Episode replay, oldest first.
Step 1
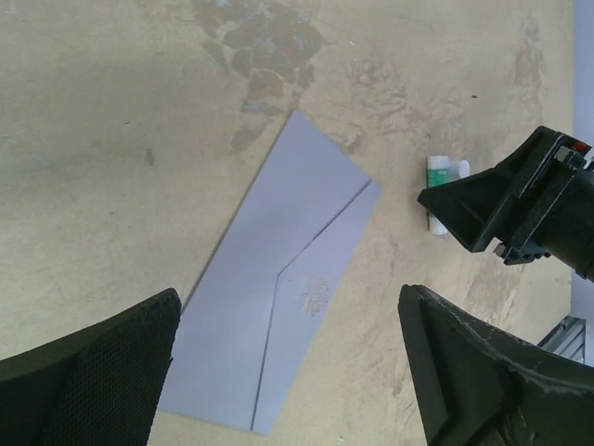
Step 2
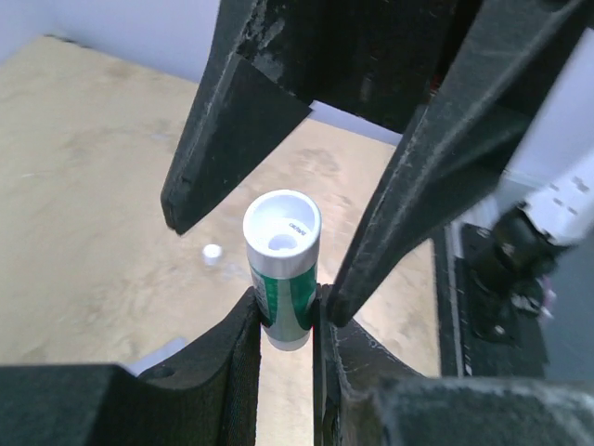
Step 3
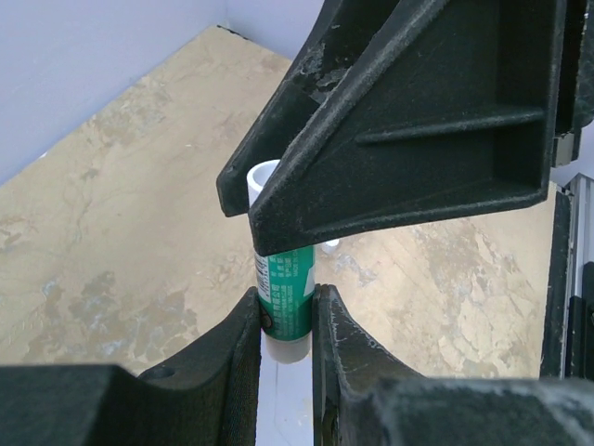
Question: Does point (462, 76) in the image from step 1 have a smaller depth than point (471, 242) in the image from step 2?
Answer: Yes.

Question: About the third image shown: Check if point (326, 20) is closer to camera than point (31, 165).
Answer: Yes.

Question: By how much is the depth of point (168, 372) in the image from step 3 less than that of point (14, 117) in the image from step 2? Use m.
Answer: 0.493m.

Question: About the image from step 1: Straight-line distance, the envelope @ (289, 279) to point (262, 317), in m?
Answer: 0.035m.

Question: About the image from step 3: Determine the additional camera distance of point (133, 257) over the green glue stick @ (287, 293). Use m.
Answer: 0.360m.

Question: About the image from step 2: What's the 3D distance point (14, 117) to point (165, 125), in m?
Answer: 0.196m.

